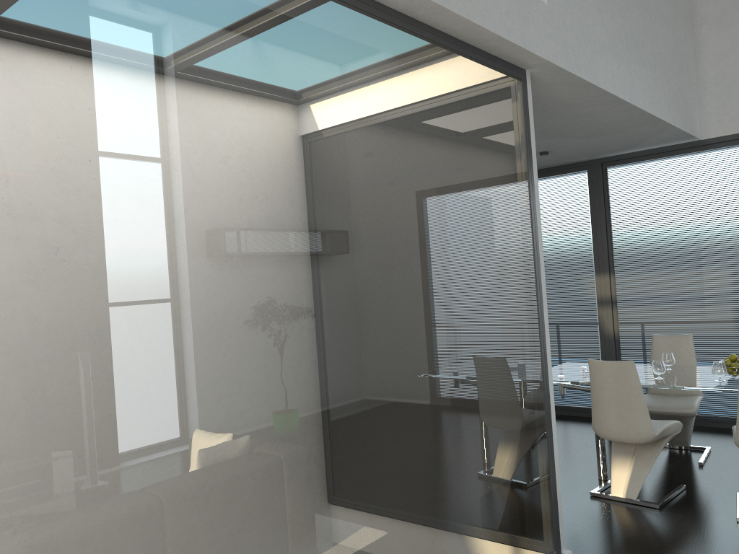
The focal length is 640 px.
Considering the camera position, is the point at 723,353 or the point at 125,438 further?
the point at 723,353

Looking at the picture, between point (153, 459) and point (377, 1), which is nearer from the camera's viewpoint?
point (153, 459)

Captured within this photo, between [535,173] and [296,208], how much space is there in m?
1.87

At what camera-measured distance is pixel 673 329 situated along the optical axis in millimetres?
6213

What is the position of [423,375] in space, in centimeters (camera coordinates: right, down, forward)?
(22, 41, 264)

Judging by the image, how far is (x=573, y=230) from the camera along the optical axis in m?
6.83

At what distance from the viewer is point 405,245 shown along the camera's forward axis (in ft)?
8.52

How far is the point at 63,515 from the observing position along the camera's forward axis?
1501mm

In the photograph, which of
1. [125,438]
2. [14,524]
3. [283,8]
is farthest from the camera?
[283,8]

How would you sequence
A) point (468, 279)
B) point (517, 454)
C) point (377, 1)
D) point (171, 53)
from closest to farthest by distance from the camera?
point (171, 53) → point (377, 1) → point (468, 279) → point (517, 454)

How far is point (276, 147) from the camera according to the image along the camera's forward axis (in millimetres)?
2088

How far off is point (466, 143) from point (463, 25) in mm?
517

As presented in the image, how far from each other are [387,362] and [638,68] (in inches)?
134

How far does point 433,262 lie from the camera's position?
2.74 meters

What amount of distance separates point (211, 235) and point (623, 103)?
356cm

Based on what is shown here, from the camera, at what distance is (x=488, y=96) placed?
126 inches

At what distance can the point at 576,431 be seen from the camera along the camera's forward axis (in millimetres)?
6240

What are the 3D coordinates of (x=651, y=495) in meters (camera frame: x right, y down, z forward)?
(1.92, 1.49, 4.36)

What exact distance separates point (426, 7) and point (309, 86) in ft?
2.45

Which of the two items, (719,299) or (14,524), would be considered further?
(719,299)

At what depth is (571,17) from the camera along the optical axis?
370cm

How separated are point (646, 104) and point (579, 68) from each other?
128 cm

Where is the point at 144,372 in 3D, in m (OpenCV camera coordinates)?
(-0.59, 0.25, 1.68)
